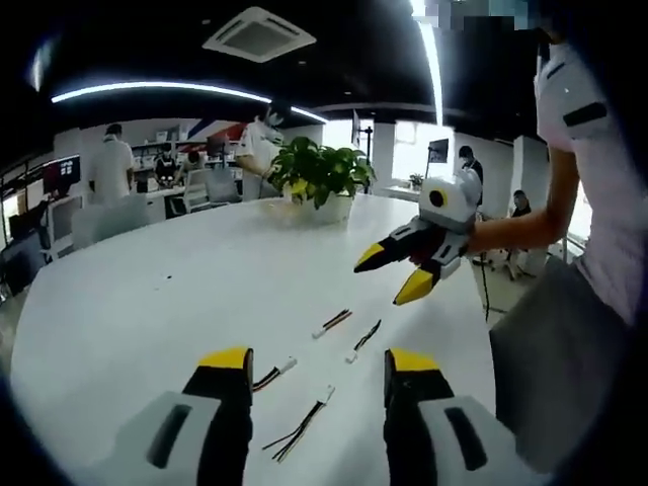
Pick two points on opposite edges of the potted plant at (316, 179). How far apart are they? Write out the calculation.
Physical size ≈ 24.0 cm
Opposite edges: (300, 204), (338, 148)
Size in pixels = sqrt((338 - 300)^2 + (204 - 148)^2) = 68 px
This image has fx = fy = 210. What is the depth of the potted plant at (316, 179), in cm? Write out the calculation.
Distance from the camera = focal length * physical size / size in pixels = 210 * 24.0 / 68 = 74.1 cm
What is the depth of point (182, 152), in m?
4.389
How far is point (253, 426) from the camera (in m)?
0.140
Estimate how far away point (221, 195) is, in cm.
212.8
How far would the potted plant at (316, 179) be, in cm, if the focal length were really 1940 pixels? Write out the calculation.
Distance from the camera = focal length * physical size / size in pixels = 1940 * 24.0 / 68 = 684.7 cm
